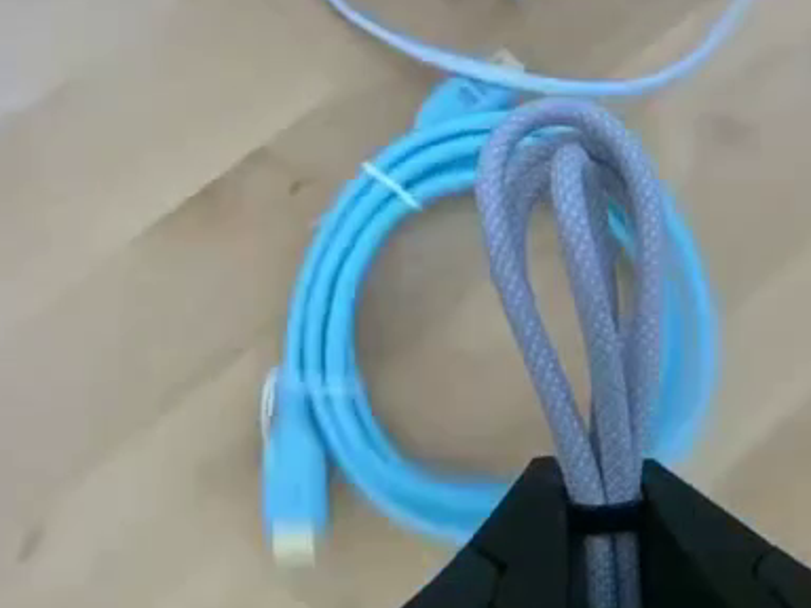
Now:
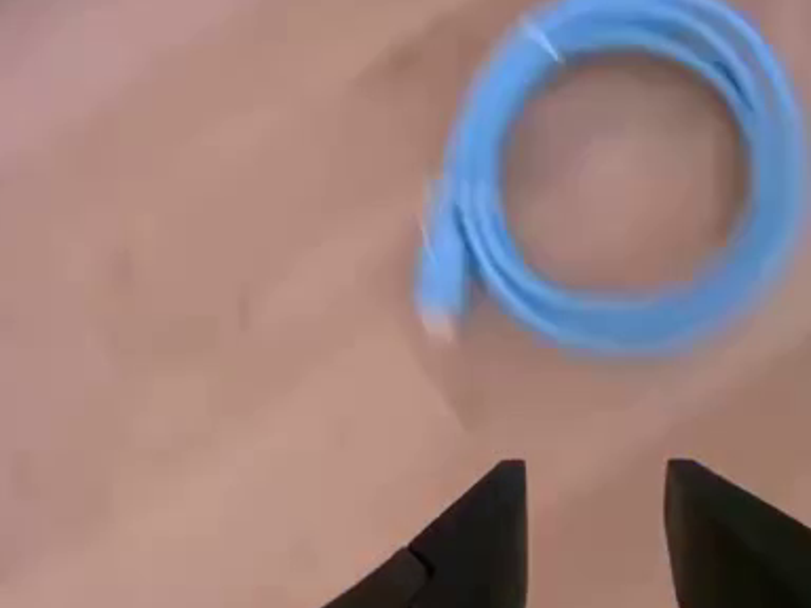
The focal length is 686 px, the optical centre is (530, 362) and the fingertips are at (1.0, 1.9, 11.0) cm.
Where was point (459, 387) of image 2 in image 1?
[327, 596]
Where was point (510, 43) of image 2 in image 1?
[353, 196]
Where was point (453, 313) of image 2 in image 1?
[314, 527]
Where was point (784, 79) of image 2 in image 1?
[677, 212]
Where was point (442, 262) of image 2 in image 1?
[294, 476]
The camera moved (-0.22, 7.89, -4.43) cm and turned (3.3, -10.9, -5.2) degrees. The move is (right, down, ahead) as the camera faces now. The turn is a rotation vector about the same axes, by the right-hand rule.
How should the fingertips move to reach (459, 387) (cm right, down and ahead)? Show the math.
Same point in image 1: (327, 596)
Lens distortion: small
Corrected for the turn = (327, 596) rotated by (-3.3, 10.9, 5.2) degrees = (439, 617)
Shift in y = 617 − 387 = 230 px
Pixels from centre = 617 − 362 = 255 px
Depth = (focal length × move down − pixels from centre × move ahead) ÷ shift = (686 × 7.89 − 255 × (-4.43)) ÷ 230 = (5412.54 − (-1129.65)) ÷ 230 = 6542.19 ÷ 230 = 28.4 cm
Right of the camera = (x − centre x) × depth ÷ focal length = (459 − 530) × 28.4 ÷ 686 = -2.9 cm
Down from the camera = (y − centre y) × depth ÷ focal length = (387 − 362) × 28.4 ÷ 686 = 1.0 cm
From the fingertips = (right, down, depth) − fingertips = (-2.9, 1.0, 28.4) − (1.0, 1.9, 11.0) = (-3.9, -0.9, 17.4) cm
If I closed now, would that point be between the fingertips? no
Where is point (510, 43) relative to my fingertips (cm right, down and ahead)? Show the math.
Same point in image 1: (353, 196)
Lens distortion: small
Corrected for the turn = (353, 196) rotated by (-3.3, 10.9, 5.2) degrees = (502, 232)
Shift in y = 232 − 43 = 189 px
Pixels from centre = 232 − 362 = -130 px
Depth = (focal length × move down − pixels from centre × move ahead) ÷ shift = (686 × 7.89 − (-130) × (-4.43)) ÷ 189 = (5412.54 − 575.9) ÷ 189 = 4836.64 ÷ 189 = 25.6 cm
Right of the camera = (x − centre x) × depth ÷ focal length = (510 − 530) × 25.6 ÷ 686 = -0.7 cm
Down from the camera = (y − centre y) × depth ÷ focal length = (43 − 362) × 25.6 ÷ 686 = -11.9 cm
From the fingertips = (right, down, depth) − fingertips = (-0.7, -11.9, 25.6) − (1.0, 1.9, 11.0) = (-1.7, -13.8, 14.6) cm
If I closed now, would that point be between the fingertips? no
